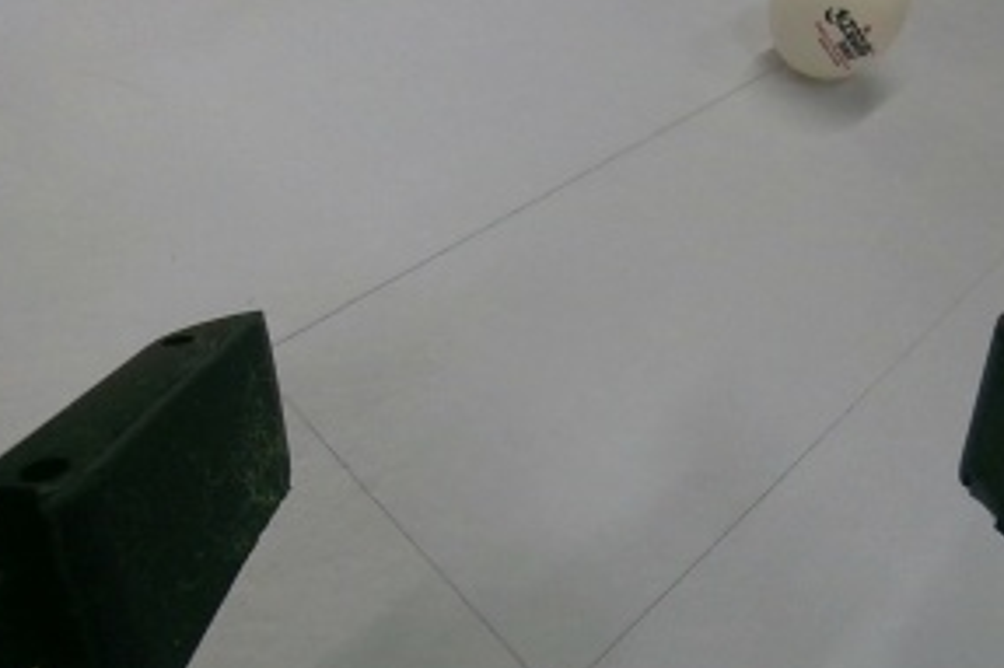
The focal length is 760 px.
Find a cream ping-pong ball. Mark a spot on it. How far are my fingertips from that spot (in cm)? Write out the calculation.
Where the fingertips would meet: pixel (610, 380), depth ≈ 10.8 cm
Cream ping-pong ball: pixel (816, 47), depth ≈ 22.1 cm
Ahead = object depth - fingertip depth = 22.1 - 10.8 = 11.3 cm
Right of the fingertips ≈ 6.5 cm
Down from the fingertips ≈ -10.2 cm
Straight-line distance = √(ahead² + right² + down²) = √(11.3² + 6.5² + (-10.2)²) = 16.6 cm
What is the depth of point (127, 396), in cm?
7.2
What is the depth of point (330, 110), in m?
0.20
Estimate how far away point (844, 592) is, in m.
0.14
